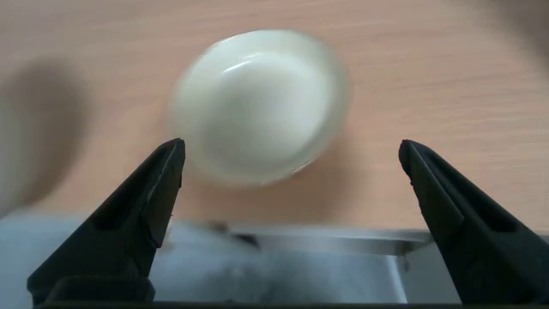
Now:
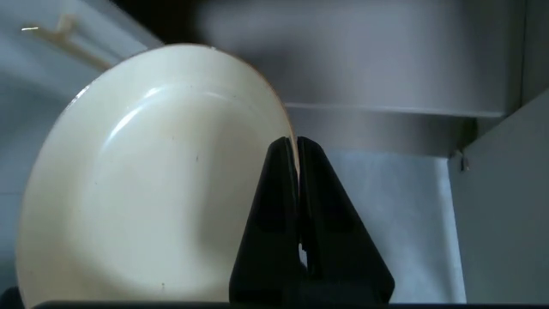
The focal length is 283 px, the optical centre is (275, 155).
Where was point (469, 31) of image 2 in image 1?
hidden
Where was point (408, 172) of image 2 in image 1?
[369, 267]
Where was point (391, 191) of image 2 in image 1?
[358, 286]
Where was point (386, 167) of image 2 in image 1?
[350, 264]
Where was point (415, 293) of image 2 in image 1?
out of view
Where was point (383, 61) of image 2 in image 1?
hidden
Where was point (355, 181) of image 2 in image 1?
[326, 278]
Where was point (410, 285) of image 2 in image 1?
out of view
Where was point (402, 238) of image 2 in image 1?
out of view
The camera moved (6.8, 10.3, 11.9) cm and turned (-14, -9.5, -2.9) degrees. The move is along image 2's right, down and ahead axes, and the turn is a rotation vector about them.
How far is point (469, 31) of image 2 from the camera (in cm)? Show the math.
Match in image 1: hidden, so can't triangulate
Depth ≈ 39.4 cm
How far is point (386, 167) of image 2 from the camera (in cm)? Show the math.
Match in image 1: (350, 264)
Lens distortion: small
Without the rotation = (350, 264) rotated by (14, 9.5, 2.9) degrees = (392, 199)
Disparity in y = 199 − 167 = 32 px
Pixels from centre = 199 − 155 = 44 px
Depth = (focal length × move down − pixels from centre × move ahead) ÷ disparity = (283 × 10.3 − 44 × 11.9) ÷ 32 = (2914.9 − 523.6) ÷ 32 = 2391.3 ÷ 32 = 74.7 cm
